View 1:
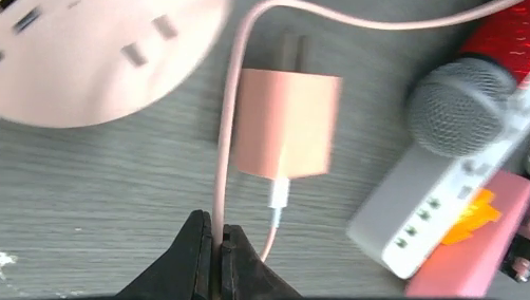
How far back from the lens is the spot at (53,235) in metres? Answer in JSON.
{"value_m": 0.173}
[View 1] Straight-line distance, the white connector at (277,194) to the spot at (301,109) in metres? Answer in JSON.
{"value_m": 0.041}
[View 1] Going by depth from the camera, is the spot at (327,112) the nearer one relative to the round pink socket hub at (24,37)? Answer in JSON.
{"value": false}
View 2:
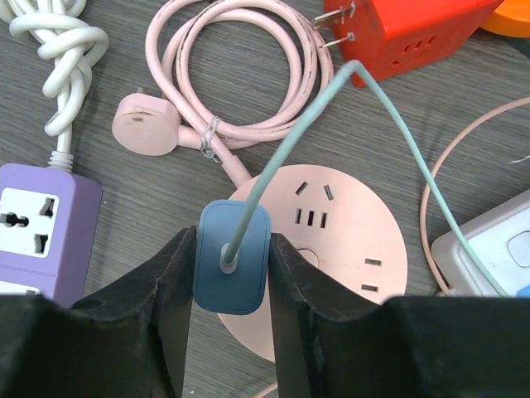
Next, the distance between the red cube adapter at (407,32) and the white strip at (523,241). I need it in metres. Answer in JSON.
{"value_m": 0.113}
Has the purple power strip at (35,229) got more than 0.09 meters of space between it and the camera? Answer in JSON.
{"value": true}
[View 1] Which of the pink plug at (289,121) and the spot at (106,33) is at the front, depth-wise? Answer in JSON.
{"value": "spot at (106,33)"}
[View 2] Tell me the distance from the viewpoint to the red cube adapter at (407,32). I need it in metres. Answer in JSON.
{"value_m": 0.168}
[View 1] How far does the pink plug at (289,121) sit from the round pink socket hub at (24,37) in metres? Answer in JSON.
{"value_m": 0.100}
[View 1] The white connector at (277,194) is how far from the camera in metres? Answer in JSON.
{"value_m": 0.205}
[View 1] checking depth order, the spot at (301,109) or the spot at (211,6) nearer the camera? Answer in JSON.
{"value": "spot at (211,6)"}
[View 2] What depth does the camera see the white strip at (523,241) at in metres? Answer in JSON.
{"value_m": 0.179}
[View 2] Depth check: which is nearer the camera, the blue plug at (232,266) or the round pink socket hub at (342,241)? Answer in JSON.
{"value": "blue plug"}
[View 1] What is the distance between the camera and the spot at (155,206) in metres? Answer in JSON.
{"value_m": 0.198}
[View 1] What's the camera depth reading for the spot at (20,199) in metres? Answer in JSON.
{"value_m": 0.160}
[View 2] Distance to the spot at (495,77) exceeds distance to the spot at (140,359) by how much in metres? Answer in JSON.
{"value_m": 0.155}
